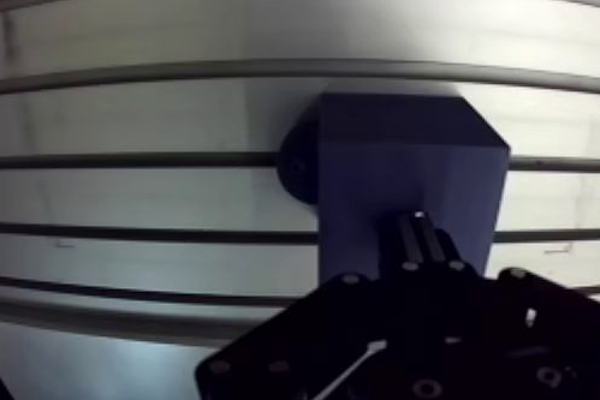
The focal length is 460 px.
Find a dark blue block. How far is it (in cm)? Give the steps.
Position in the image: (413, 151)
Edges: (318, 187), (502, 180)
Apparent size = sqrt((502 - 318)^2 + (187 - 180)^2) = 184 px
Real size ≈ 7.3 cm
Distance = focal length * real size / apparent size = 460 * 7.3 / 184 = 18.2 cm
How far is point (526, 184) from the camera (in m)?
0.255
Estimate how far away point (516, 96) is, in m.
0.230
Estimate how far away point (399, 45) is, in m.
0.218
